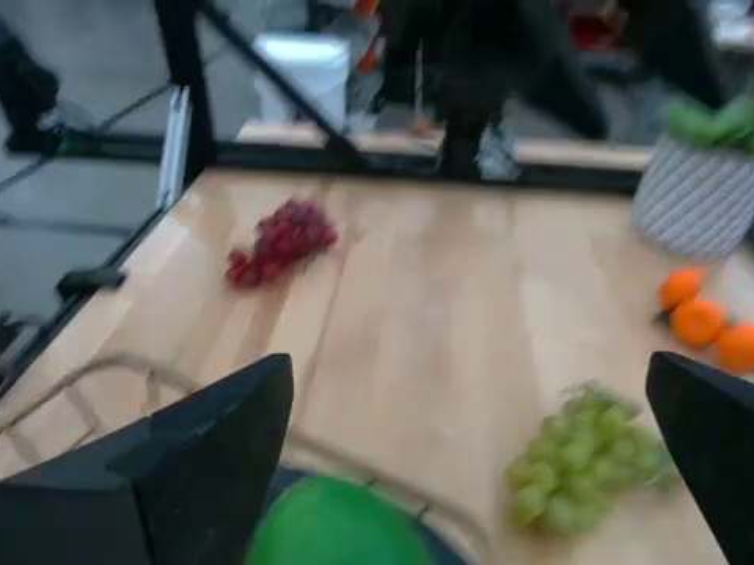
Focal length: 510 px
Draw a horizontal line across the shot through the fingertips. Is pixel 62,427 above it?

nope

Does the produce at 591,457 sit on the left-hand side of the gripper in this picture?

nope

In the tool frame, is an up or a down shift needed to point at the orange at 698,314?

down

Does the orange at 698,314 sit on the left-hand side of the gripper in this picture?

nope

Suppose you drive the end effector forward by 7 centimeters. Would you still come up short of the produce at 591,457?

yep

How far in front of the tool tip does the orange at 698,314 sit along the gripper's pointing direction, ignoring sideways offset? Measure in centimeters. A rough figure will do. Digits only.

33

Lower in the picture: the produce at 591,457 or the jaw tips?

the produce at 591,457

